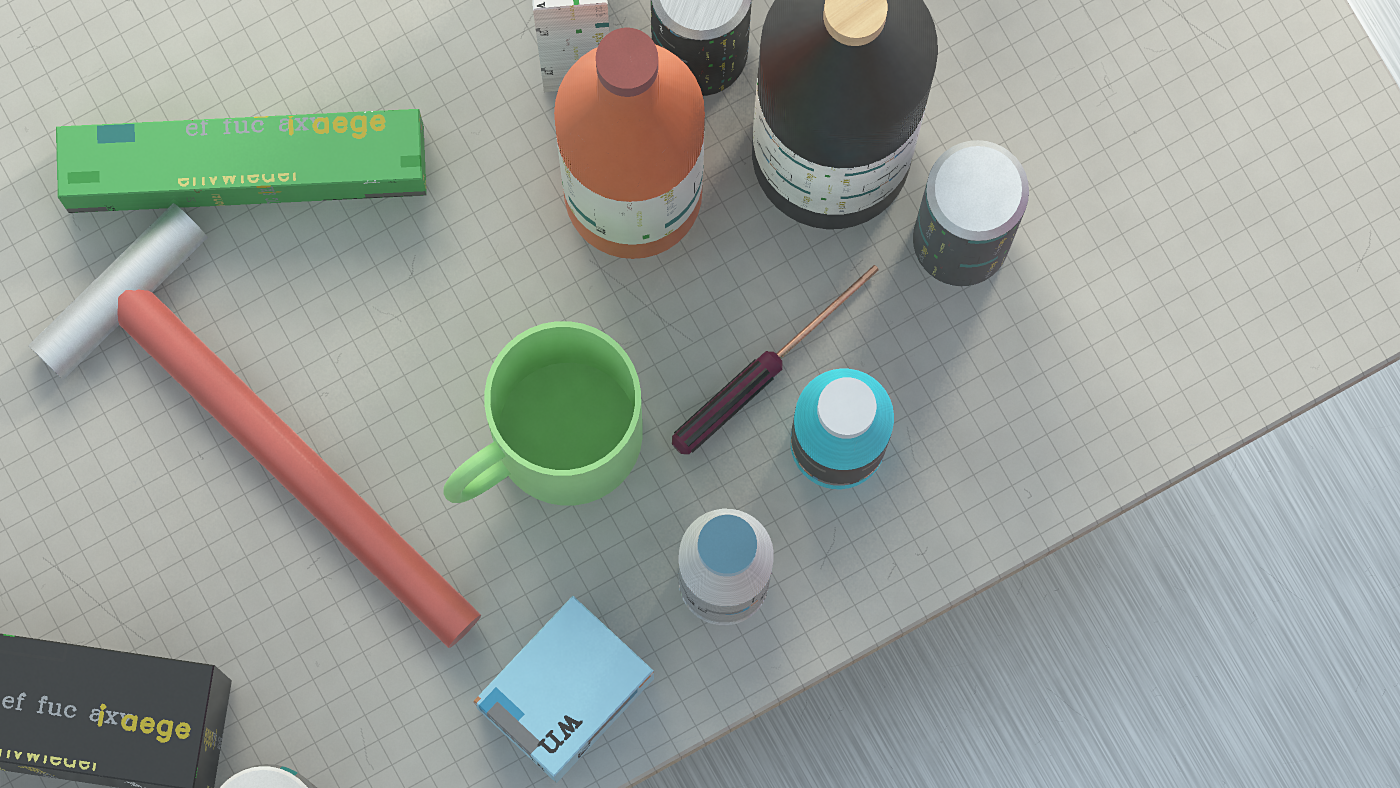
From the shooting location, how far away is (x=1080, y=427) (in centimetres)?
226.5

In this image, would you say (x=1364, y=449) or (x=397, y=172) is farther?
(x=1364, y=449)

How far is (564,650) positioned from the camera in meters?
2.194

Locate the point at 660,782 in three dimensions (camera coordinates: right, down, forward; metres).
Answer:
(-0.028, 0.274, 2.941)

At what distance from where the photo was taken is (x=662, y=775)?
294.1 cm

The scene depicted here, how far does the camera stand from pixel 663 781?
294.1 centimetres

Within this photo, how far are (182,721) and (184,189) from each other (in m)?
0.293

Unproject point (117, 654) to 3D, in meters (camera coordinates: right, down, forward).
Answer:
(-0.301, 0.135, 2.154)

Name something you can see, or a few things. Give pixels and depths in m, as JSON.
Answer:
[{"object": "can", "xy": [705, 37], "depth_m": 2.164}, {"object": "bottle", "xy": [631, 145], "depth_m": 2.065}]

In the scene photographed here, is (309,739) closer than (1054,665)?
Yes

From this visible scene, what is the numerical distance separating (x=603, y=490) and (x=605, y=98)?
0.287 m

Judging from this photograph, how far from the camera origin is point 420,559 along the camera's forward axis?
87.84 inches

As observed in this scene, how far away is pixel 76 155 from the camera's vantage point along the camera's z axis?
2242 mm

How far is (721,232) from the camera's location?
7.483 ft

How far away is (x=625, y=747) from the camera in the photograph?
7.332 ft

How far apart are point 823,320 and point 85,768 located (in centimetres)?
46.7

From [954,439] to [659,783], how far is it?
0.741m
